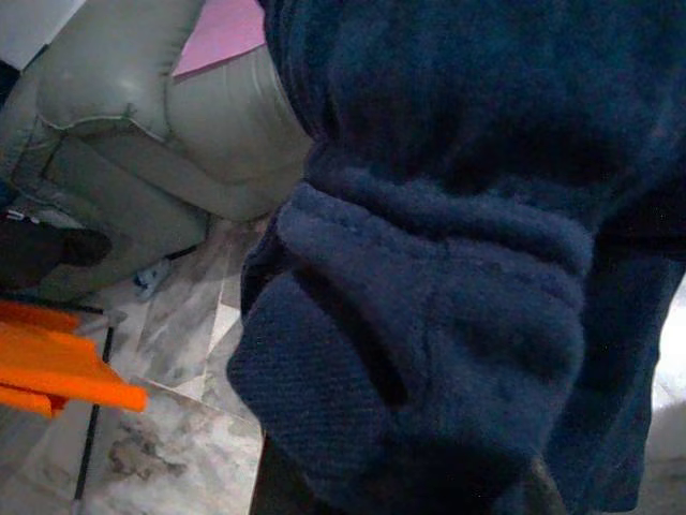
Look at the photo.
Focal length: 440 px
**Question:** Distance of the spot at pixel (179, 103) from the lens? (Unit: meters) Answer in a sentence.
**Answer:** The depth at the spot at pixel (179, 103) is 0.776 m.

**Question:** Looking at this photo, what's the depth of the spot at pixel (205, 385)? (Unit: meters) Answer in a sentence.
**Answer:** The range from the camera to the spot at pixel (205, 385) is 1.032 m.

**Question:** Quick check: how far is the spot at pixel (167, 335) from the spot at pixel (177, 77)? (Unit: meters) Answer in a sentence.
**Answer:** A string stretched from the spot at pixel (167, 335) to the spot at pixel (177, 77) would measure 0.672 m.

**Question:** Is the spot at pixel (193, 258) nearer the camera than the spot at pixel (183, 484), or is it the reverse? Answer in a sentence.
**Answer:** Looking at the spot at pixel (193, 258) and the spot at pixel (183, 484), what sits nearer the lens is the spot at pixel (183, 484).

**Question:** Distance from camera: which is greater, the spot at pixel (167, 335) or the spot at pixel (177, 77)? Answer in a sentence.
**Answer:** Of the pair the spot at pixel (167, 335) and the spot at pixel (177, 77), the one farther out is the spot at pixel (167, 335).

**Question:** distance from the spot at pixel (164, 318) to the spot at pixel (193, 258)? (Unit: meters) Answer in a sentence.
**Answer:** The straight-line distance between the spot at pixel (164, 318) and the spot at pixel (193, 258) is 0.180 m.

**Question:** the depth at the spot at pixel (164, 318)? (Unit: meters) Answer in a sentence.
**Answer:** The spot at pixel (164, 318) appears at a camera distance of 1.192 m.

**Question:** The spot at pixel (205, 385) and the spot at pixel (179, 103): distance? (Unit: meters) Answer in a sentence.
**Answer:** The distance of the spot at pixel (205, 385) from the spot at pixel (179, 103) is about 0.632 m.

